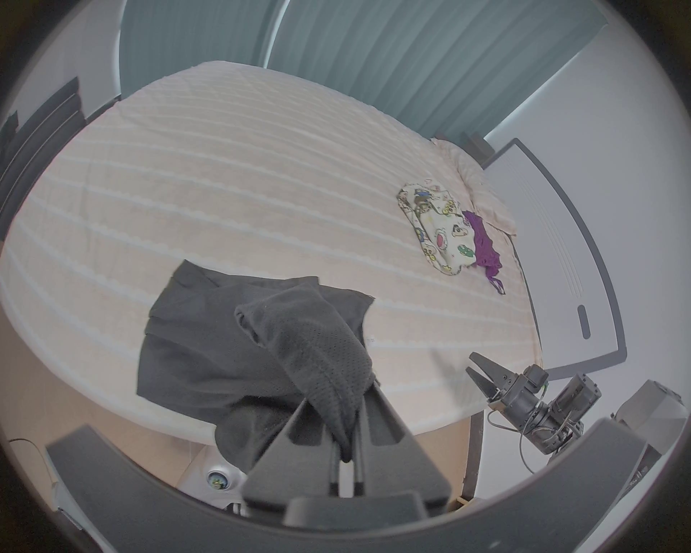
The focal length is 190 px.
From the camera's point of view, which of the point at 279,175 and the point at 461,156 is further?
the point at 461,156

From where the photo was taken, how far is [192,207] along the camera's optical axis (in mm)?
260

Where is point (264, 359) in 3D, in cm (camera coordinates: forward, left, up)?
(21.0, 9.8, -10.2)

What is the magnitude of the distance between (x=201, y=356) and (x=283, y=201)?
0.299m

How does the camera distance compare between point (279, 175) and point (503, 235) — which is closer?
point (279, 175)

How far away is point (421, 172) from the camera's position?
0.680 metres

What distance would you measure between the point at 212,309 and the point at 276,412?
0.156m

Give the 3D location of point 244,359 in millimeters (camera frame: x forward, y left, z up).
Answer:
(199, 121, -101)

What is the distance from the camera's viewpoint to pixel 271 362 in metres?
0.213

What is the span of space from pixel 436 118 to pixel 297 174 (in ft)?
5.080

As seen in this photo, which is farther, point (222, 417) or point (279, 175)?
point (279, 175)

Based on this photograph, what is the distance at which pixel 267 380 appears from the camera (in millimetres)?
201

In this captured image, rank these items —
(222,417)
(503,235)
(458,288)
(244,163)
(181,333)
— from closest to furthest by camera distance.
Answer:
(222,417) → (181,333) → (244,163) → (458,288) → (503,235)

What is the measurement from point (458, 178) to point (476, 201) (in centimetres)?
19.8

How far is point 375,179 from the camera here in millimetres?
507

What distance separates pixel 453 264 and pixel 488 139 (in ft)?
5.405

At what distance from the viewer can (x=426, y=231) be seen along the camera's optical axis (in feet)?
1.534

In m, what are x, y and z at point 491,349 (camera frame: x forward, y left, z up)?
(0.453, -0.447, -0.220)

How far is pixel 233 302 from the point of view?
9.12 inches

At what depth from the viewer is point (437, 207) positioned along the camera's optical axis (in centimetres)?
46.4

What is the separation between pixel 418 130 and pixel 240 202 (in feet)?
5.471

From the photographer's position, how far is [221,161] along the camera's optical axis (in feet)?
1.045

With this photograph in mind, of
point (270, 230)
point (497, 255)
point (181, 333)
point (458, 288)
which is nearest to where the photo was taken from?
point (181, 333)
